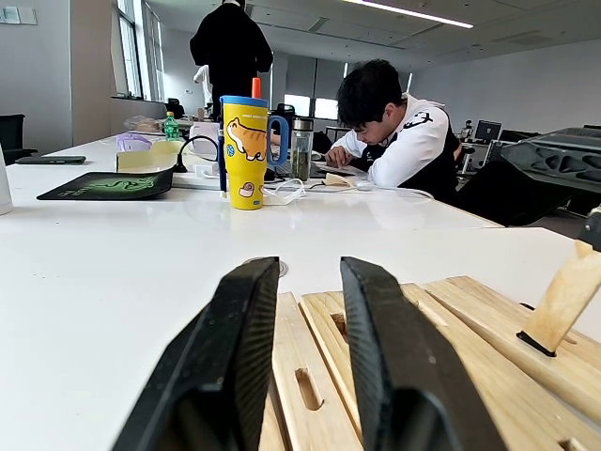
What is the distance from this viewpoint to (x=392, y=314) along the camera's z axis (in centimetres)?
6.5

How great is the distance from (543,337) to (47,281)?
0.459m

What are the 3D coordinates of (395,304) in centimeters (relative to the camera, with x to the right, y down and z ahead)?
(2.1, 1.4, 6.7)

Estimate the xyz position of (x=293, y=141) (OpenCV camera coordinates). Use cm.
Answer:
(-4.1, -32.0, 86.6)

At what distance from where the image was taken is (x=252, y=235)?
1.505ft

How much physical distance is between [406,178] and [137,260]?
0.816m

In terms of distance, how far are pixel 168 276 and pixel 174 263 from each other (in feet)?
0.106

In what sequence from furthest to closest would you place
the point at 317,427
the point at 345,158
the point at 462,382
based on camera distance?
the point at 345,158
the point at 317,427
the point at 462,382

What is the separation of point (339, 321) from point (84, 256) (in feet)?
1.073

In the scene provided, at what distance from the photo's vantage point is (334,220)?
569 mm

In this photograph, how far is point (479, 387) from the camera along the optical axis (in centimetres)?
18.7

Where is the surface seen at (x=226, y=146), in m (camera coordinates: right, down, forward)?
(-0.156, -0.195, 0.554)

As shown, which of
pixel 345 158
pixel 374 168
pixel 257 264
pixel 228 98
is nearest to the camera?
pixel 257 264

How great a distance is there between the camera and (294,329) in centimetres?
23.0

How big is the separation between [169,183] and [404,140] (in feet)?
2.351

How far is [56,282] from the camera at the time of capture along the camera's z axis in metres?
0.297

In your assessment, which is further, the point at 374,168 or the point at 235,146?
the point at 374,168

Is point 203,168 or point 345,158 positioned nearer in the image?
point 203,168

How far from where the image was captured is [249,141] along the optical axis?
0.539 meters

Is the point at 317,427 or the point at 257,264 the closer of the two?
the point at 257,264

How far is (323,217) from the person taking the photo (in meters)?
0.584

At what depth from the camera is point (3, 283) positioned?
28.7 centimetres

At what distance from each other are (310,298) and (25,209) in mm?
545
